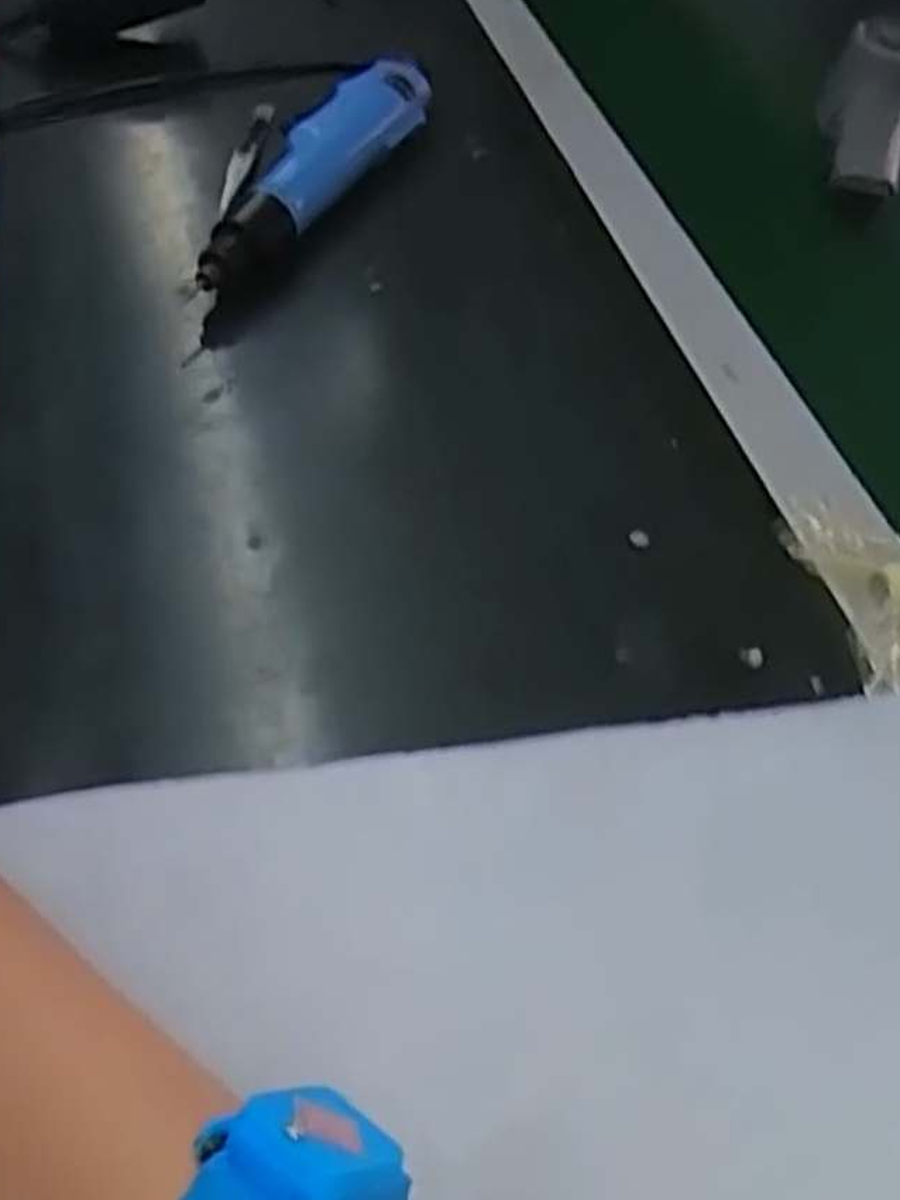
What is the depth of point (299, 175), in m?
0.53
